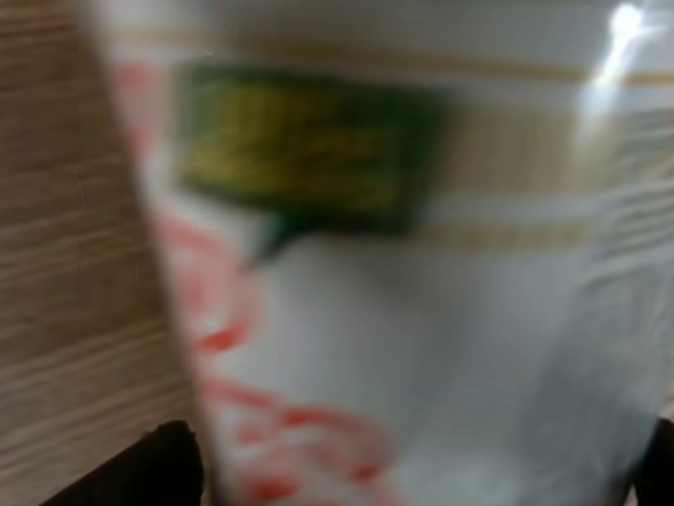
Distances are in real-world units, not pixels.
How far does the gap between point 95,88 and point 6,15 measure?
18mm

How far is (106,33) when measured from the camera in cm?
11.5

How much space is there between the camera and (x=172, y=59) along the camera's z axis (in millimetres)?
118

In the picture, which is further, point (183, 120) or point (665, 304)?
point (665, 304)

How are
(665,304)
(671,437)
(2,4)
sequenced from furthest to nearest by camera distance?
(665,304) → (2,4) → (671,437)

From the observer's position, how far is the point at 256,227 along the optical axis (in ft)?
0.397

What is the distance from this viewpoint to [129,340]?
12.7 centimetres

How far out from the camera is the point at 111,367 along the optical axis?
0.127 m

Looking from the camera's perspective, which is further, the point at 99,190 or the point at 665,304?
the point at 665,304

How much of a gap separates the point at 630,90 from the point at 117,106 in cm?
13.1

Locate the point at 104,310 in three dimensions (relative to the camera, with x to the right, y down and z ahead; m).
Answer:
(-0.046, 0.011, 0.124)

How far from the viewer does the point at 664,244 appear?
17.1cm

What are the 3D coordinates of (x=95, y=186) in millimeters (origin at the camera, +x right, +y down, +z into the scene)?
(-46, -13, 120)

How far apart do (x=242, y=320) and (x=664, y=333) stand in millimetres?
139

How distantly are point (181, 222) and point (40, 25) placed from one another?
4.3 cm

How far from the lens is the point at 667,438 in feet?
0.256

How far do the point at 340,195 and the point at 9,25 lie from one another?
6.6 centimetres

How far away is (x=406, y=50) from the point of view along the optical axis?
0.129 metres

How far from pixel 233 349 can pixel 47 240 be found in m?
0.040

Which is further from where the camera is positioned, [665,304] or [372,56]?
[665,304]

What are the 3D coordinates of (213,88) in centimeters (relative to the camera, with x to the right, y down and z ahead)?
(-2.4, -3.2, 11.9)

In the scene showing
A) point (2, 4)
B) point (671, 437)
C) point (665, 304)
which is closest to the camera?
point (671, 437)

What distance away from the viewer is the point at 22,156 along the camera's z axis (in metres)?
0.115
